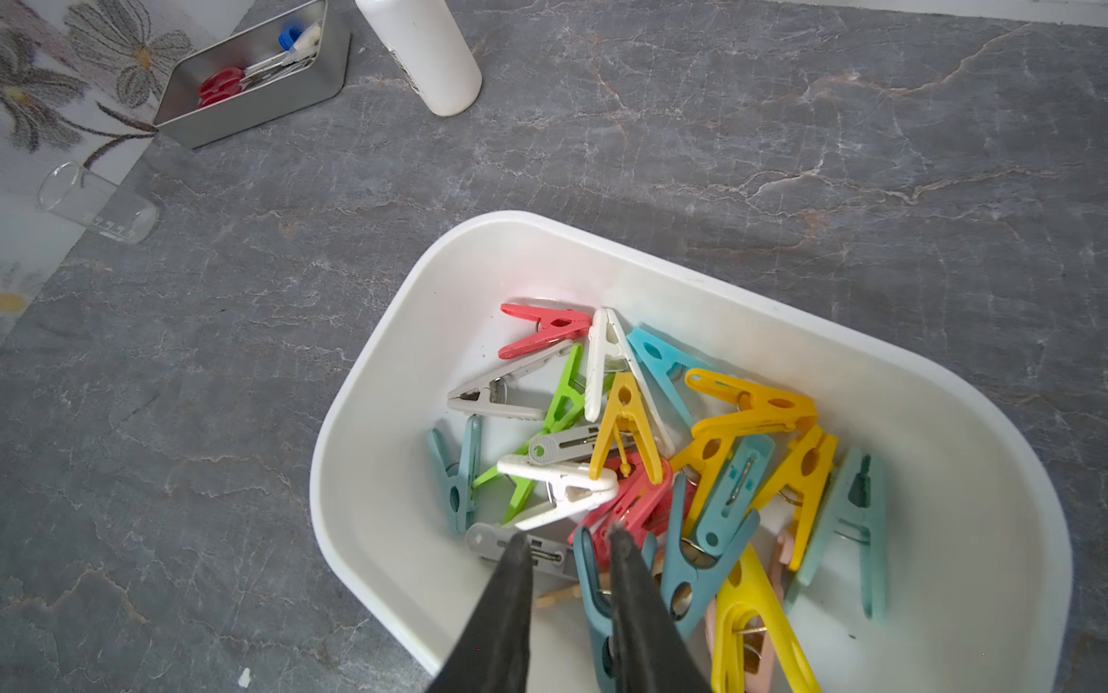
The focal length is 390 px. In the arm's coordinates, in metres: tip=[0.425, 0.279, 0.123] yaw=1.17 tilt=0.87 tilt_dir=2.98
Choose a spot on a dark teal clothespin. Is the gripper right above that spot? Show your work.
Dark teal clothespin: at (588, 570)
Spot straight below the gripper: (614, 536)
Gap right in the image ≈ -0.012 m
Gap up in the image ≈ -0.013 m
Image right, in the arm's axes = (cos(yaw), sin(yaw)) = (cos(1.17), sin(1.17)) = (0.390, 0.921)
Image up, in the arm's axes = (-sin(yaw), cos(yaw)) = (-0.921, 0.390)
Move = gap right · image right + gap up · image up = -0.012 · (0.390, 0.921) + (-0.013) · (-0.921, 0.390) = (0.007, -0.016) m
Target = tip + move = (0.425, 0.279) + (0.007, -0.016) = (0.432, 0.263) m
Length of the move = √(0.007² + (-0.016)²) = 0.017 m
Lined up (within 0.02 m)? 0.017 < 0.02, so yes
